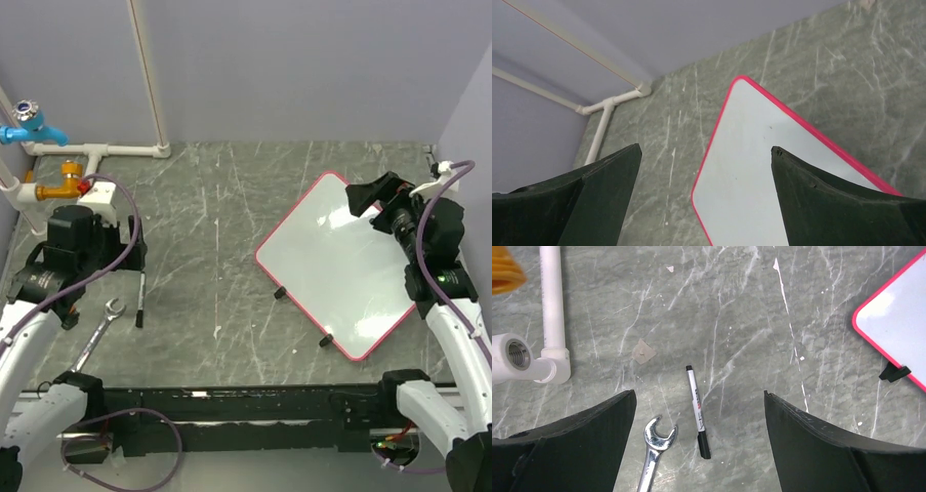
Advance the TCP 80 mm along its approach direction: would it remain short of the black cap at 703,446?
Nope
